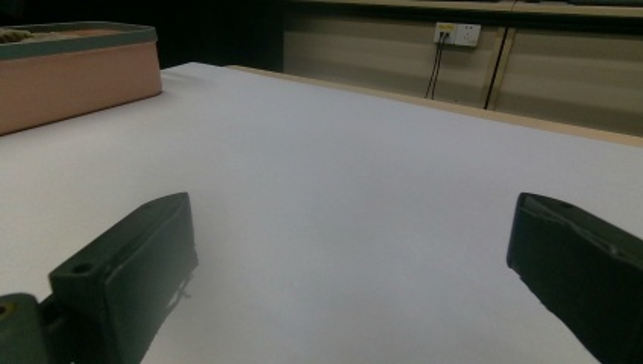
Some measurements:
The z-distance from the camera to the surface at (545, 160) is 31.8 centimetres.
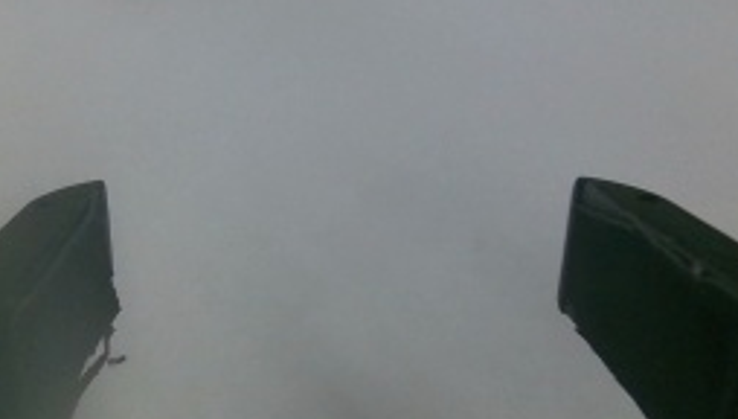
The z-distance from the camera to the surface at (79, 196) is 8.6 centimetres.
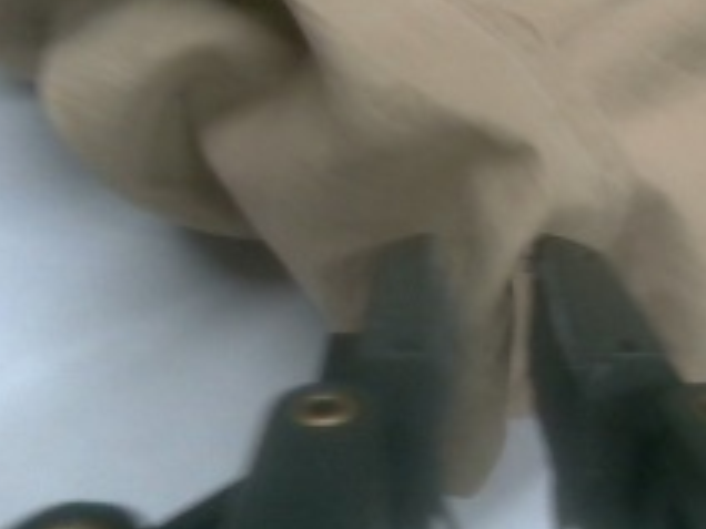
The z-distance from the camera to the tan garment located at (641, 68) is 13.9 centimetres.
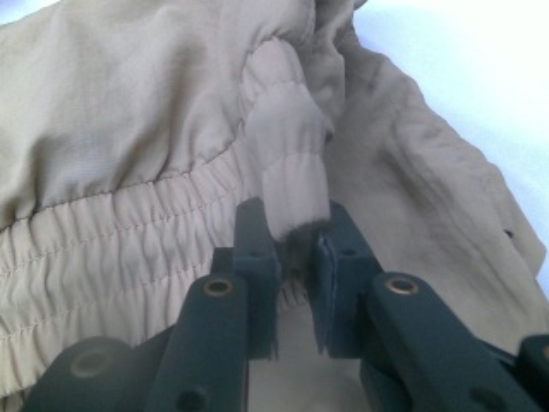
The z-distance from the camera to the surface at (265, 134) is 9.6 centimetres.
